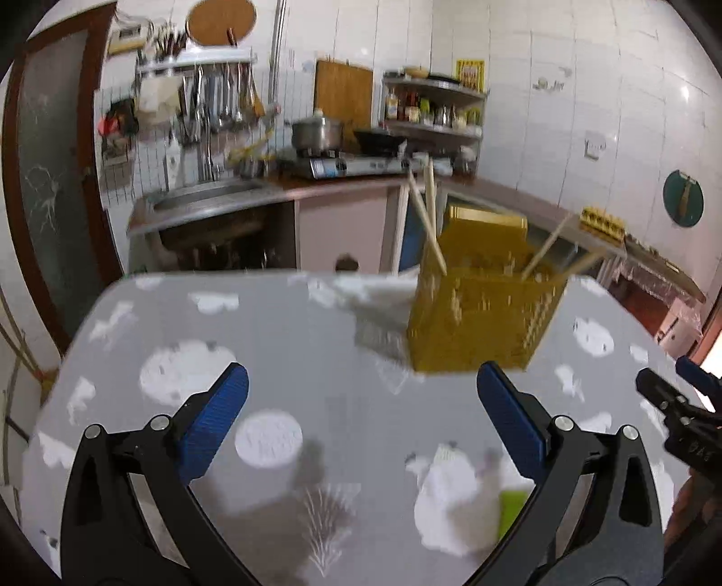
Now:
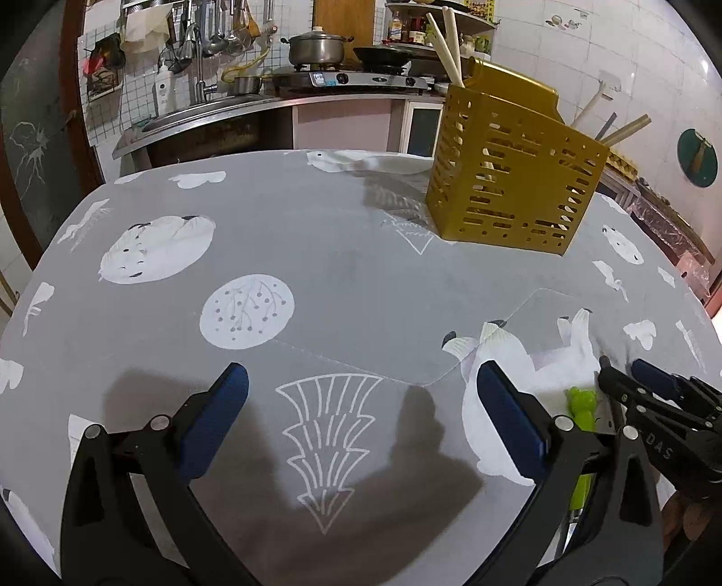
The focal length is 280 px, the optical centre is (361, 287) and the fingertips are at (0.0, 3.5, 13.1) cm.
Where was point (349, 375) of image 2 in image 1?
[340, 484]
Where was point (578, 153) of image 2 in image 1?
[534, 293]
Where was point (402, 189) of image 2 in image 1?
[386, 323]
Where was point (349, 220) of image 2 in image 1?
[342, 361]
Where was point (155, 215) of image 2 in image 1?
[181, 335]
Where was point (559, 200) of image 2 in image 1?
[518, 331]
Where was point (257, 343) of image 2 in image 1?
[278, 462]
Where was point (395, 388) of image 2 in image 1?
[371, 493]
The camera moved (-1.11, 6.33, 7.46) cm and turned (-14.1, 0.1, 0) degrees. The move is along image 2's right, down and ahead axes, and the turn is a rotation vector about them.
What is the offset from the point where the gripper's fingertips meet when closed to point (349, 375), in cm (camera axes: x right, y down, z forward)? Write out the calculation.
Same point in image 1: (340, 484)
Lens distortion: too large to triangulate
Estimated depth ≈ 14.0 cm
Right of the camera ≈ -0.6 cm
Down from the camera ≈ 4.6 cm
Offset = (right, down, depth) − fingertips = (-0.6, 4.6, 14.0) − (0.0, 3.5, 13.1) = (-0.6, 1.1, 0.9) cm
Would closing now pinch that exact spot? maybe
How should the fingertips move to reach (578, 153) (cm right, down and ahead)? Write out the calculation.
Same point in image 1: (534, 293)
Lens distortion: too large to triangulate
Estimated depth ≈ 16.4 cm
Right of the camera ≈ 18.6 cm
Down from the camera ≈ -11.5 cm
Offset = (right, down, depth) − fingertips = (18.6, -11.5, 16.4) − (0.0, 3.5, 13.1) = (18.6, -15.0, 3.3) cm
Would closing now pinch that exact spot? no
